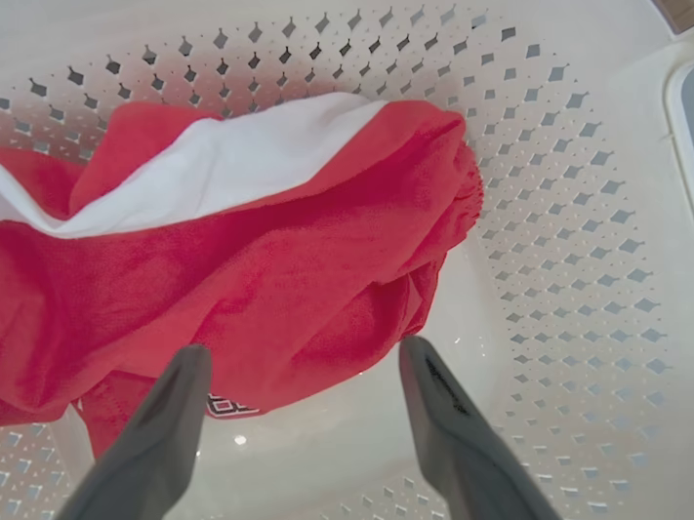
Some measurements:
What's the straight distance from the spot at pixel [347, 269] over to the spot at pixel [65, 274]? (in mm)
approx 99mm
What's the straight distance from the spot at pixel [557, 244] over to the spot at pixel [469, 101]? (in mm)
approx 71mm
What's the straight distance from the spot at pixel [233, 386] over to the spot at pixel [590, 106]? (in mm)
approx 164mm
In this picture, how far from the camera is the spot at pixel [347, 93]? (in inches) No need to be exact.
The camera is 7in from the spot at pixel [347, 93].
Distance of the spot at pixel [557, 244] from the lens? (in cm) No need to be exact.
Close to 21cm.
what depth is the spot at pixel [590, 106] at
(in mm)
That's 173mm.
